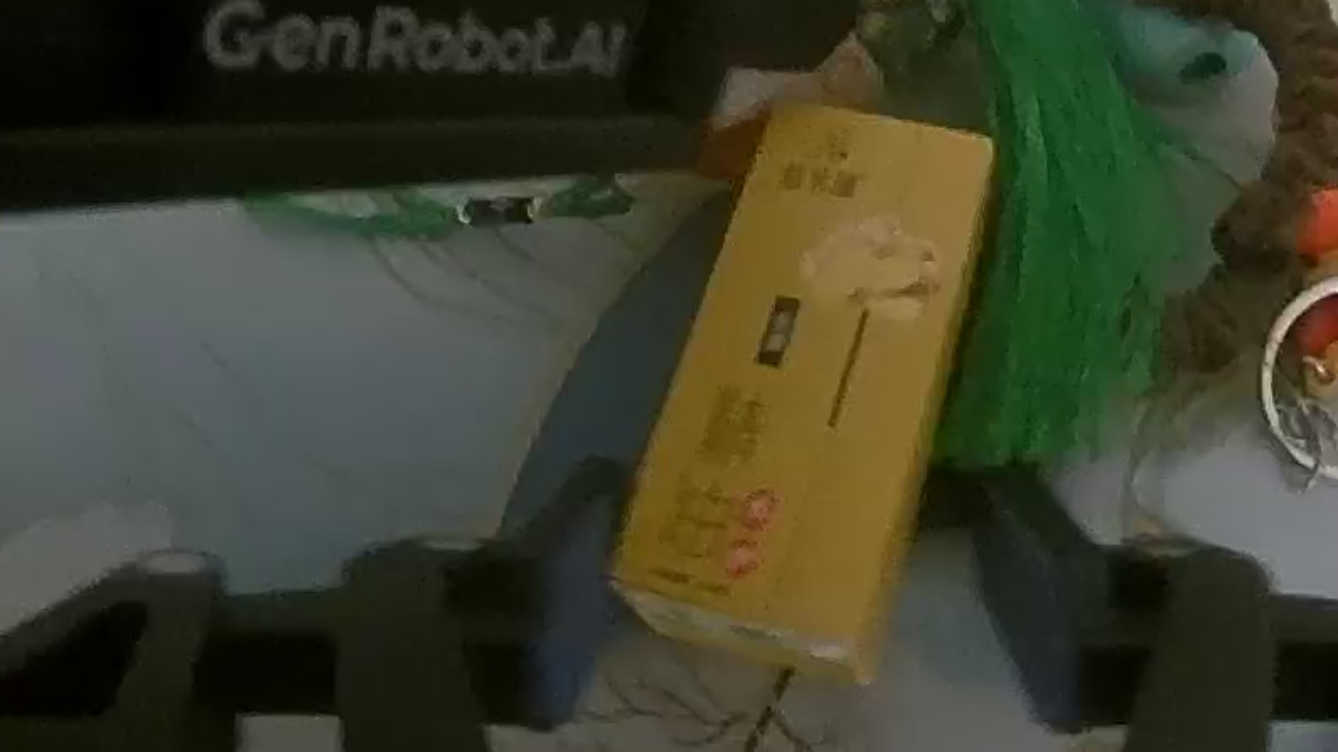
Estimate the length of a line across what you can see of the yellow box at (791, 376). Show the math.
True size: about 3.3 cm
Endpoints: (682, 348), (938, 415)
Size in the image = sqrt((938 - 682)^2 + (415 - 348)^2) = 265 px
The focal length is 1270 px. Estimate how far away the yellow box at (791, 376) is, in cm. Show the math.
Depth = focal length * true size / size in the image = 1270 * 3.3 / 265 = 15.8 cm
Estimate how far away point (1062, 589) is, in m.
0.10
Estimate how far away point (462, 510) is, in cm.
18.3
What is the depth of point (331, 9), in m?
0.07
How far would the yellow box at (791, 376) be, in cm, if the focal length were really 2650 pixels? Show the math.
Depth = focal length * true size / size in the image = 2650 * 3.3 / 265 = 33.0 cm
